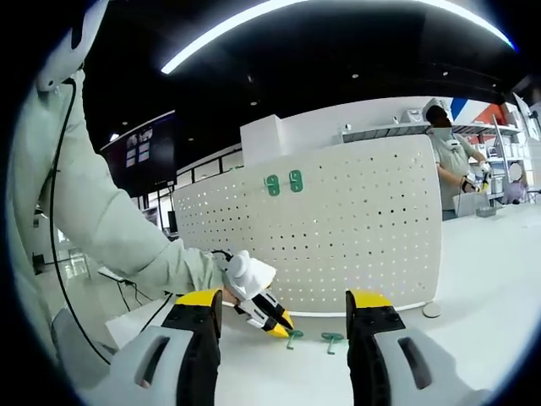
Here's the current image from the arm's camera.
Relative to the camera, the table seen at <310, 338> sits at a depth of 28.7 centimeters.
The distance from the pegboard seen at <356, 228> to the table seen at <310, 338> is 24.0 centimeters.
The pegboard seen at <356, 228> is at a depth of 32.2 centimeters.
The depth of the surface at <401, 218> is 28.5 centimeters.
A straight line from the surface at <313, 134> to the surface at <374, 241> would be 281.3 centimeters long.
